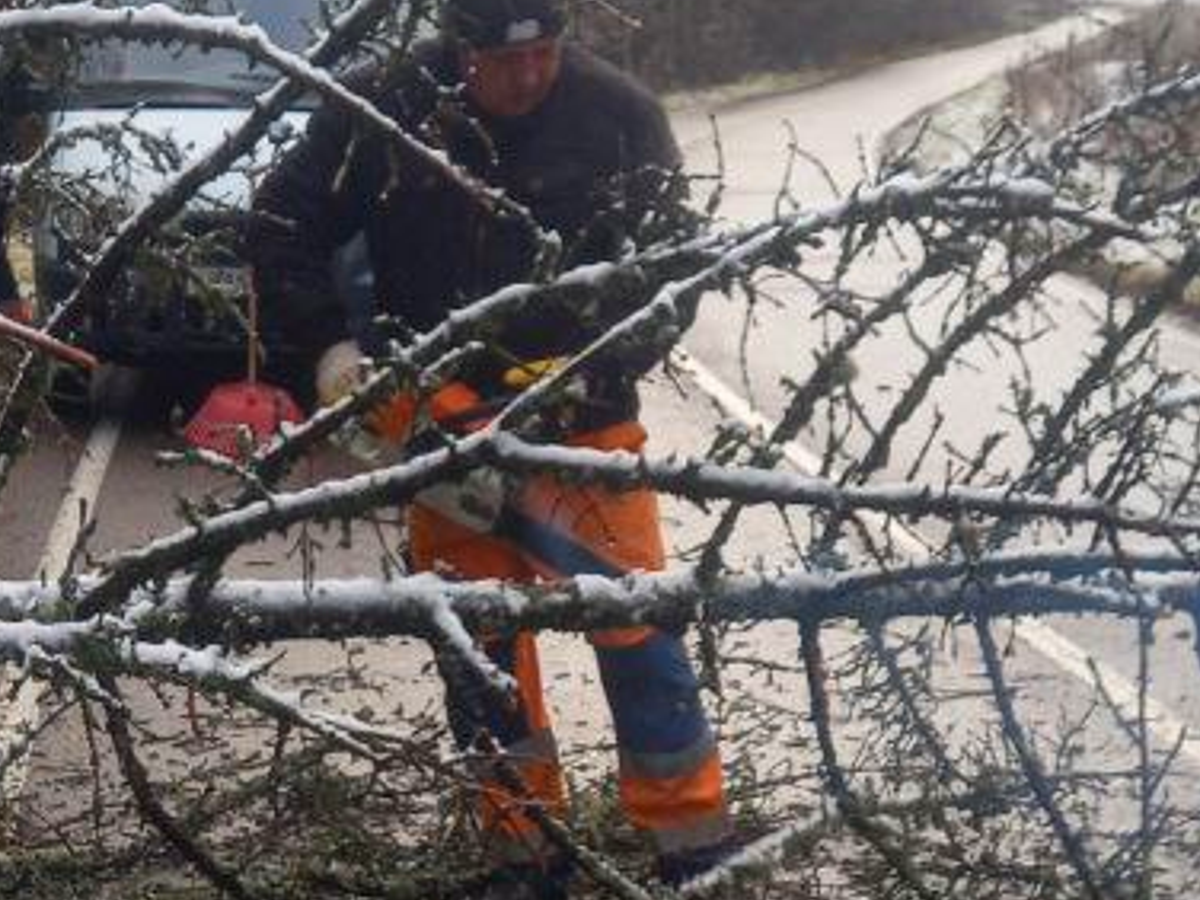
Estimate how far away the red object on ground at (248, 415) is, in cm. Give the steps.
Endpoints: (187, 419), (301, 419)
Real size ≈ 22.2 cm
Apparent size = 301 - 187 = 114 px
Focal length ≈ 2370 px
Depth = focal length × real size / apparent size = 2370 × 22.2 / 114 = 461.5 cm
